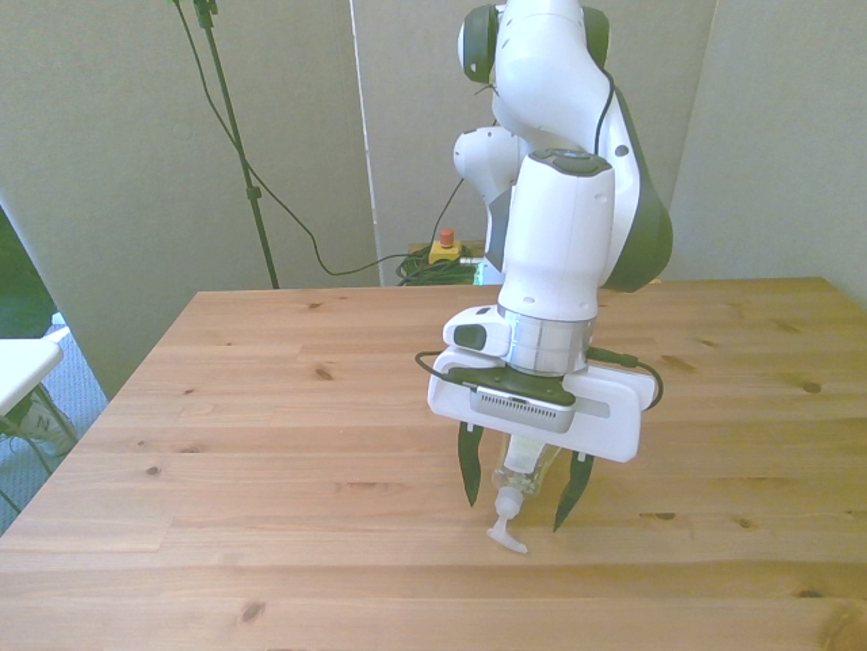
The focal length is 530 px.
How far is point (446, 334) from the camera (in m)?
0.485
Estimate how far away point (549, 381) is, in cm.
46.6
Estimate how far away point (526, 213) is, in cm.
42.5
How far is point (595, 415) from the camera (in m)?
0.468
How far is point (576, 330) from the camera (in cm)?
44.1
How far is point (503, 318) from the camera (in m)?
0.461
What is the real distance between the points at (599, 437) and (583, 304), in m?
0.122
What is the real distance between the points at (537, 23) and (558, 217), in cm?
31.1
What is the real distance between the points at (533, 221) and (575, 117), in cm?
24.4
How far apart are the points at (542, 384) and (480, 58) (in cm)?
50.2
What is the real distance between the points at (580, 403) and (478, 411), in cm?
9.5
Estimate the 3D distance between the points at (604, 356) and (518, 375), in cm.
7.7
